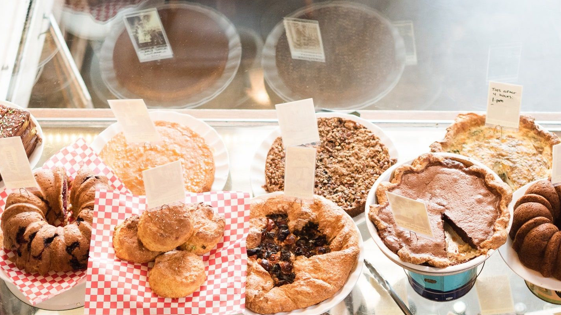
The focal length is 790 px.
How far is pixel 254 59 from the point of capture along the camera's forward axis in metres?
3.20

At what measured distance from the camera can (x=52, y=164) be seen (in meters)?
2.69

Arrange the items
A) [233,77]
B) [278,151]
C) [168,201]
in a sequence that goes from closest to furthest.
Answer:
[168,201] → [278,151] → [233,77]

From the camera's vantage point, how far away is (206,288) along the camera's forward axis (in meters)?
2.29

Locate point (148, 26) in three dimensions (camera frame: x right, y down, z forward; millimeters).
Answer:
(-534, -534, 3322)

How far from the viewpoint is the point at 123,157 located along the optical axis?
278cm

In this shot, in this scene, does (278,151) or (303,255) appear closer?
(303,255)

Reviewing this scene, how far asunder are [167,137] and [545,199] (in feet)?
4.24

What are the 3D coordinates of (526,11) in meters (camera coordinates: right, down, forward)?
(0.96, -0.57, 3.06)

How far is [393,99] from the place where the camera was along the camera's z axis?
11.1 ft

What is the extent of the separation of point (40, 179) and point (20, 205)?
13 cm

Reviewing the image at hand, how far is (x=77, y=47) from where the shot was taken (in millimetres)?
3541

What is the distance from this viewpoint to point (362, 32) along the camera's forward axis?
327cm

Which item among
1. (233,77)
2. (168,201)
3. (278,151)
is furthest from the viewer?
(233,77)

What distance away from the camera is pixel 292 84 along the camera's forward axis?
10.8 ft

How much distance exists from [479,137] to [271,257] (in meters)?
0.87

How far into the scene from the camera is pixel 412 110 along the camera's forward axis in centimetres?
302

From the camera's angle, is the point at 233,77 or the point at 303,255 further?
the point at 233,77

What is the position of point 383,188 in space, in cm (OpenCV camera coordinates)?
(32, 10, 242)

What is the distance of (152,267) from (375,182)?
0.75 metres

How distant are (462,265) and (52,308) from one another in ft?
4.14

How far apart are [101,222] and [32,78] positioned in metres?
1.32

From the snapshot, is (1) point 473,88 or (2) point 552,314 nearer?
(2) point 552,314
